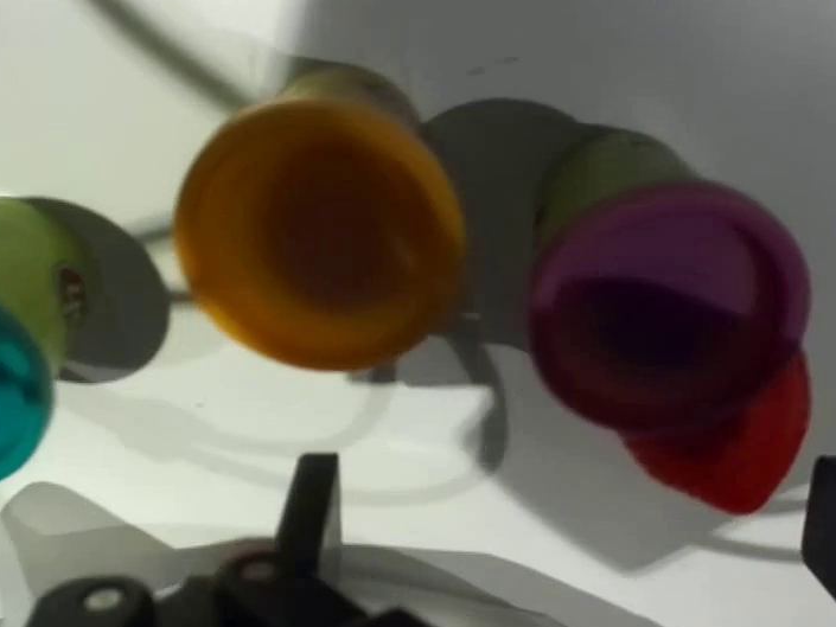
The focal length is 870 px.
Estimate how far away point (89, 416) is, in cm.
24.2
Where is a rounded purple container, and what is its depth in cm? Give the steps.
Location: (670, 281)
Edge pixels: (567, 405), (763, 208)
Apparent size = √((763 - 567)² + (405 - 208)²) = 278 px
True size ≈ 4.8 cm
Depth = focal length · true size / apparent size = 870 · 4.8 / 278 = 15.0 cm
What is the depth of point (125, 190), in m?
0.206
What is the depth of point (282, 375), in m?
0.233
